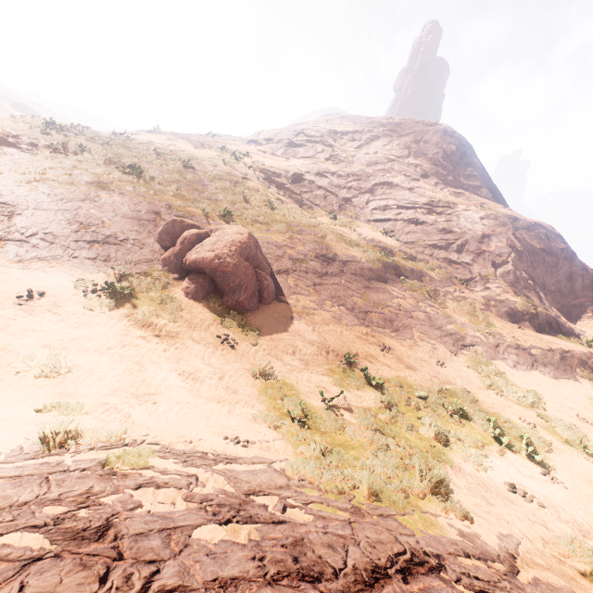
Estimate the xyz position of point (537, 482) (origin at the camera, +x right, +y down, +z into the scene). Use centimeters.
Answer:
(606, 466, 745)

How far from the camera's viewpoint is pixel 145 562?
2.22m

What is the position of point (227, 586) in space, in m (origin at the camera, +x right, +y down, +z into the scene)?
(-0.47, 1.96, 2.01)

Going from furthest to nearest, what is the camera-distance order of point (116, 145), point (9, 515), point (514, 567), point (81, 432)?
point (116, 145) > point (81, 432) > point (514, 567) > point (9, 515)

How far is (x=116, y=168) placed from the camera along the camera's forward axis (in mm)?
16297

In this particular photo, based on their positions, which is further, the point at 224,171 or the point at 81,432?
the point at 224,171

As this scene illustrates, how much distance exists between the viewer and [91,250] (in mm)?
11609

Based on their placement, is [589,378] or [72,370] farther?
[589,378]

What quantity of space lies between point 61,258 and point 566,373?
2430cm

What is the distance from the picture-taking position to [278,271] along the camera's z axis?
47.6 ft

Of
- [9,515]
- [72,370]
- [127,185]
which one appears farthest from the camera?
[127,185]

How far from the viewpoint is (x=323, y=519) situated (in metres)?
3.51

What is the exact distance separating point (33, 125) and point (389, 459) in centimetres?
2511

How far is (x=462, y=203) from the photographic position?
97.8ft

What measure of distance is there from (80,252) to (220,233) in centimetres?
535

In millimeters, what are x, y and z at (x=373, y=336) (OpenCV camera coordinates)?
(3527, 1837, 13516)

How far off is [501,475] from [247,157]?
94.3 feet

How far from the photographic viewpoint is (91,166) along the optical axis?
51.4 ft

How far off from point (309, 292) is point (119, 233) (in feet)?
28.3

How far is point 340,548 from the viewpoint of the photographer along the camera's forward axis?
9.64 feet

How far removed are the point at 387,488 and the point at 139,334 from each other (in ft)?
25.6

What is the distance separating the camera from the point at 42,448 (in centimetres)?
434

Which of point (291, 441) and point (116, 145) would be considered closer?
point (291, 441)
